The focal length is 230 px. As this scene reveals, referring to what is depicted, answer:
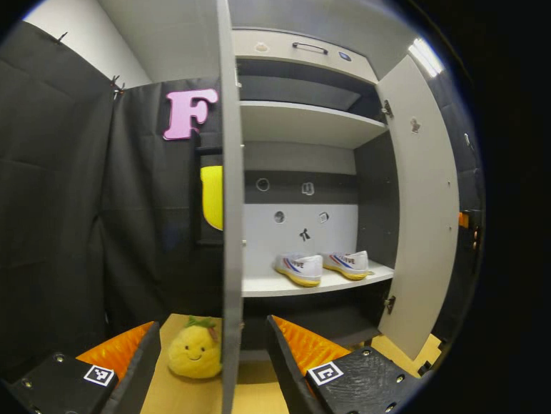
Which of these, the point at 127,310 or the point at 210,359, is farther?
the point at 127,310

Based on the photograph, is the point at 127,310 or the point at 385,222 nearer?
the point at 385,222

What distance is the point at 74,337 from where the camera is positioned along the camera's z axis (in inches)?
27.77

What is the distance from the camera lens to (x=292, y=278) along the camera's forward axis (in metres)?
0.607

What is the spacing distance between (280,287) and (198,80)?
136.6cm

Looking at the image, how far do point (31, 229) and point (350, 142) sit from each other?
145.2 cm

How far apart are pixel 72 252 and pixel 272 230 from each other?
107.6cm

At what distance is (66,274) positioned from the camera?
768 mm

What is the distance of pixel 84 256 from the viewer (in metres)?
0.929

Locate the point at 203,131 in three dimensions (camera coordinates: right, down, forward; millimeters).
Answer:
(-373, -472, 1138)

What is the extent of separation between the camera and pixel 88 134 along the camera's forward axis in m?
0.956

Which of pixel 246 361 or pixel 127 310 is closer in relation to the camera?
pixel 246 361

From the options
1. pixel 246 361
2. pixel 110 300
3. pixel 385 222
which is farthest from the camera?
pixel 110 300

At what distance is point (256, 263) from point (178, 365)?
0.496m

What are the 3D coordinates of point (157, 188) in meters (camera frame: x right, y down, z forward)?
(-0.612, -0.117, 1.072)

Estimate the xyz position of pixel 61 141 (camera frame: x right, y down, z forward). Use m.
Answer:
(-1.085, -0.432, 0.749)

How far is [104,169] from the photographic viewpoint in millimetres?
1084

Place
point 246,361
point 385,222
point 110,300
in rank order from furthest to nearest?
1. point 110,300
2. point 385,222
3. point 246,361

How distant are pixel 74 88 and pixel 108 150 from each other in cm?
54.4

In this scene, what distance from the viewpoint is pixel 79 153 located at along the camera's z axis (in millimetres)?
903

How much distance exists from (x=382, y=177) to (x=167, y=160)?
1032 mm

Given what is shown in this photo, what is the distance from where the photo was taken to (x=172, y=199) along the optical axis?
1.082m

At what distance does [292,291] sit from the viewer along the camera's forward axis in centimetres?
54.7
